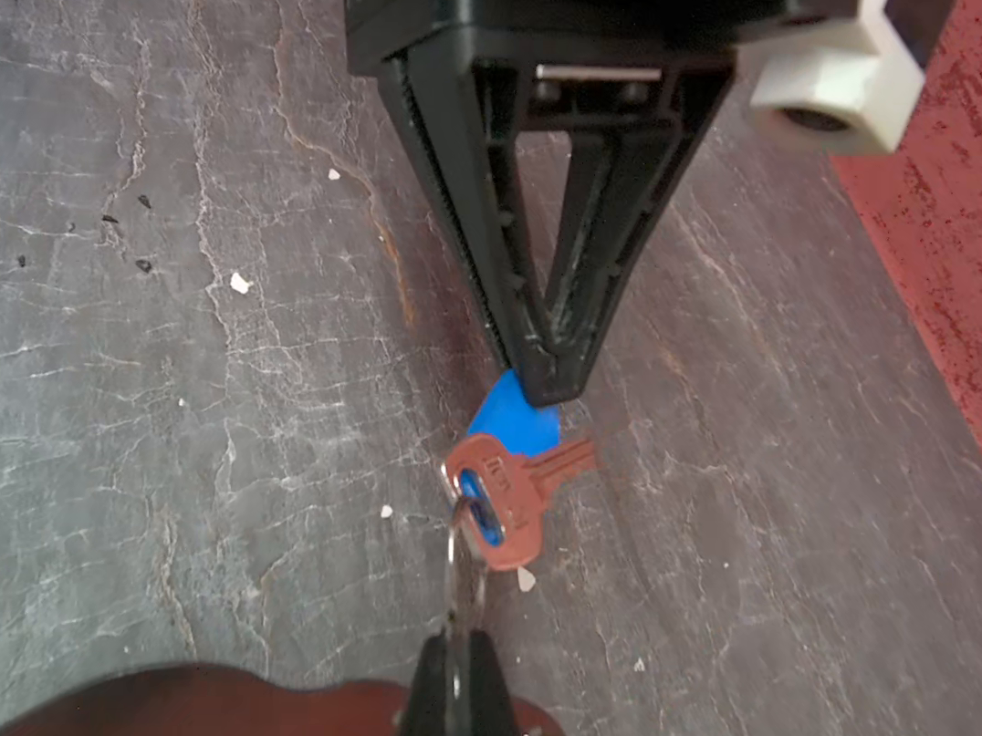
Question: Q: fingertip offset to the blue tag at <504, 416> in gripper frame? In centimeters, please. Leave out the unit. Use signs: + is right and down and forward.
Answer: [1.4, -0.2, 6.5]

